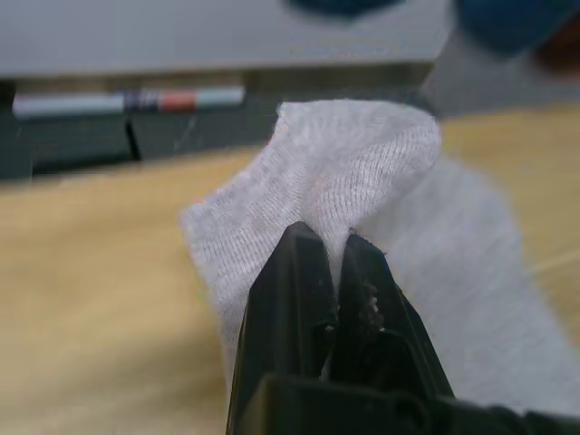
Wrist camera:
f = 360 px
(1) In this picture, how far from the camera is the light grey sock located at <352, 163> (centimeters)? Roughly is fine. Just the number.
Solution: 10
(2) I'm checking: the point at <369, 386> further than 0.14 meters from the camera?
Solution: No.
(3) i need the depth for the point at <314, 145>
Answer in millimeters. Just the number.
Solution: 127
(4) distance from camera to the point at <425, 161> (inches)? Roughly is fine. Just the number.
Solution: 4
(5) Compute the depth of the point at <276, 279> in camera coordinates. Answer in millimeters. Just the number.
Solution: 70
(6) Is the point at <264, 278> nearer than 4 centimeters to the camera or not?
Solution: No.
